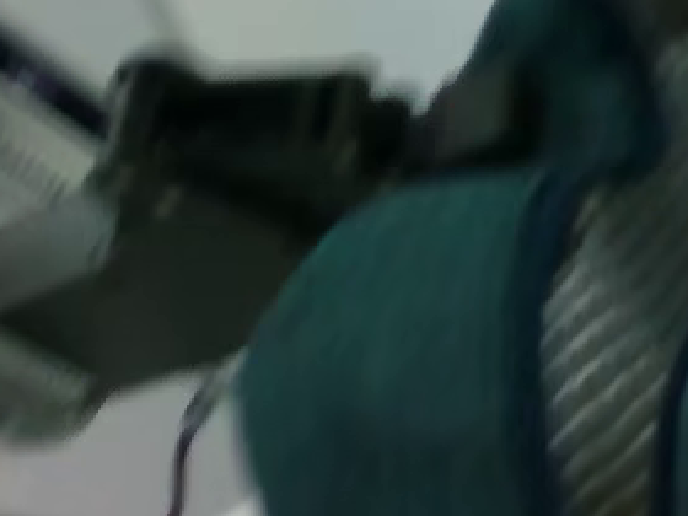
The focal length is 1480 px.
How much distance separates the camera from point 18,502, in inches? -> 52.1 inches.
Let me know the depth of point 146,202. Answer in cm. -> 29.6 centimeters.
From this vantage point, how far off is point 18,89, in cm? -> 39.1 centimeters.
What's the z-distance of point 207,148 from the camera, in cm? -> 29.0 centimeters.
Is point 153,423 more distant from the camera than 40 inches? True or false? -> True.
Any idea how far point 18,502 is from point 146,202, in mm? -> 1081 millimeters.
